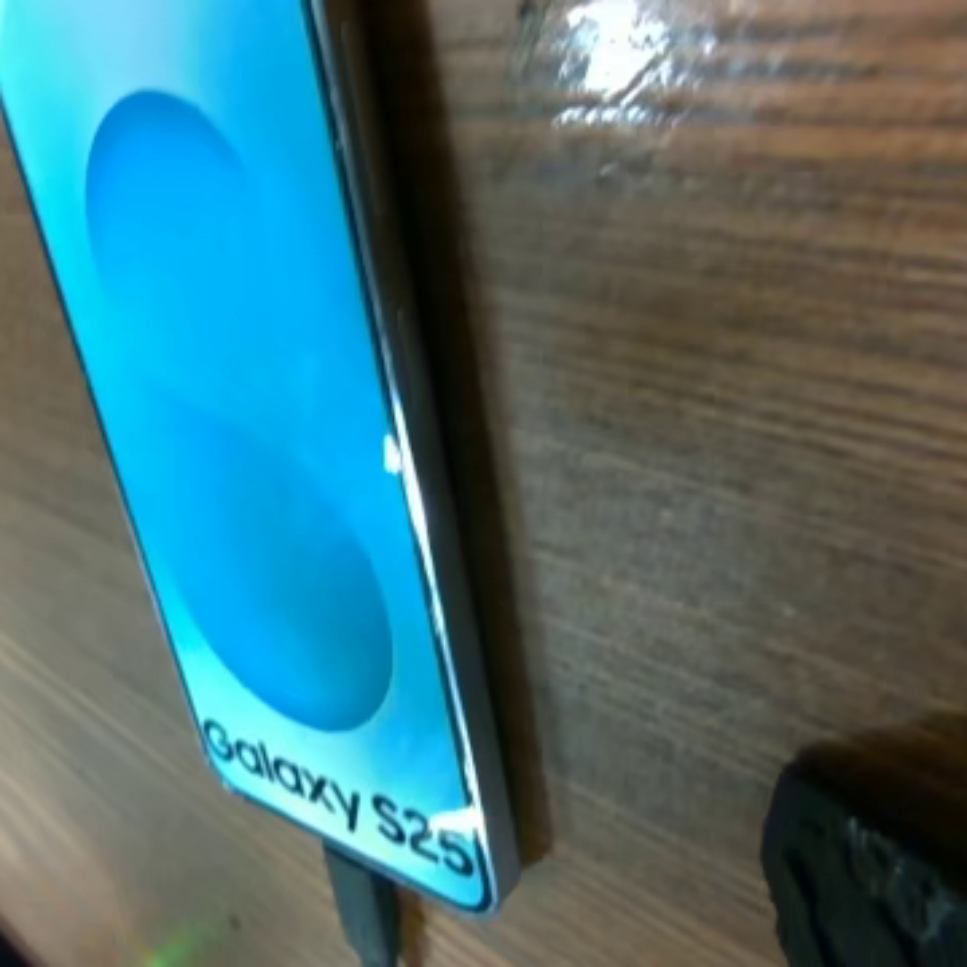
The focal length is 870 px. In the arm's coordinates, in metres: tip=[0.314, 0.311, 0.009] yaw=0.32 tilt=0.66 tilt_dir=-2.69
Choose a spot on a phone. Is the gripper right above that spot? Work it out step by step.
Phone: at (183, 103)
Going straight down, the gripper lands at: (473, 685)
Gap right in the image ≈ -0.044 m
Gap up in the image ≈ 0.065 m
Image right, in the arm's axes = (cos(yaw), sin(yaw)) = (cos(0.32), sin(0.32)) = (0.949, 0.315)
Image up, in the arm's axes = (-sin(yaw), cos(yaw)) = (-0.315, 0.949)
Move = gap right × image right + gap up × image up = -0.044 × (0.949, 0.315) + 0.065 × (-0.315, 0.949) = (-0.062, 0.048) m
Target = tip + move = (0.314, 0.311) + (-0.062, 0.048) = (0.252, 0.359) m
Distance to move = √((-0.062)² + 0.048²) = 0.078 m
Lined up (within 0.02 m)? 0.078 ≥ 0.02, so no
